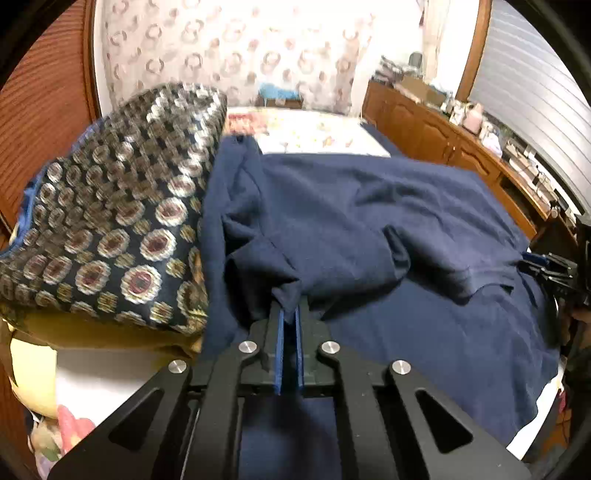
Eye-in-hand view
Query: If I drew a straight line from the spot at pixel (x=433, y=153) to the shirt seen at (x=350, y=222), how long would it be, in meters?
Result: Roughly 1.601 meters in a straight line.
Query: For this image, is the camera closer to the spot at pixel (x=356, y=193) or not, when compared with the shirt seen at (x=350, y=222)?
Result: no
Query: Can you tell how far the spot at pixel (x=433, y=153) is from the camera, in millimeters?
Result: The camera is 1269 millimeters from the spot at pixel (x=433, y=153).
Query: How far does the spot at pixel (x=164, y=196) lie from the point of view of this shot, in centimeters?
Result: 10.0 centimeters or so.
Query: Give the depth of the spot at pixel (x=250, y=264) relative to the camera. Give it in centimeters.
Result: It's roughly 10.9 centimeters from the lens.
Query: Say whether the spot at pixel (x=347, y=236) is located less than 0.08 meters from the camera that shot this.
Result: no
